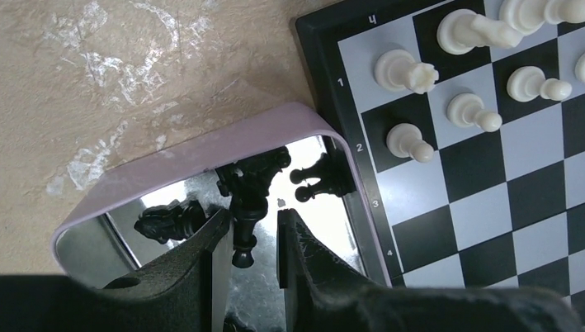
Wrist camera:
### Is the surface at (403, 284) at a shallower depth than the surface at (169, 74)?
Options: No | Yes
No

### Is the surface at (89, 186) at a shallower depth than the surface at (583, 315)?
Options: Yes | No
Yes

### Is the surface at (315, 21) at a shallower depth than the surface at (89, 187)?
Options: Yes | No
Yes

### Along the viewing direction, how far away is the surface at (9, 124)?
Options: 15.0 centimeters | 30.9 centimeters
15.0 centimeters

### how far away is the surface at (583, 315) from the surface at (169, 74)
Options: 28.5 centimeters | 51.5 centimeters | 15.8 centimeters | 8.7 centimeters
28.5 centimeters

